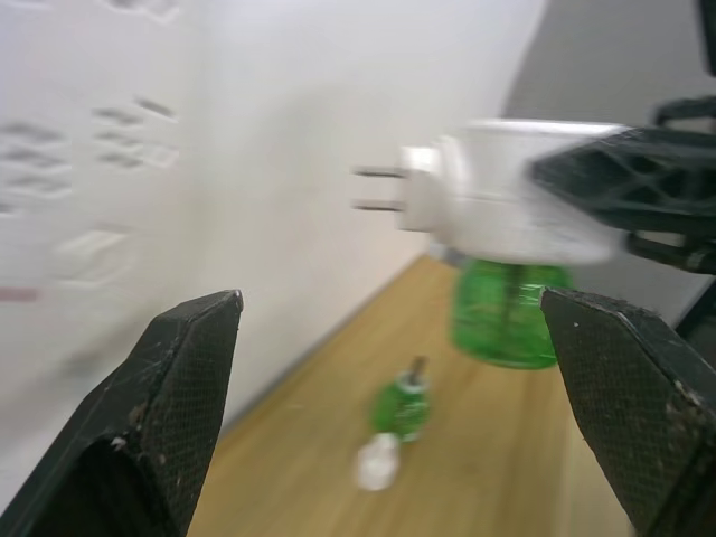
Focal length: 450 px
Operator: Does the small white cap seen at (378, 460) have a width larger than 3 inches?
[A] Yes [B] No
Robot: B
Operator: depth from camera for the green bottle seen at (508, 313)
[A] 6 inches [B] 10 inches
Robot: A
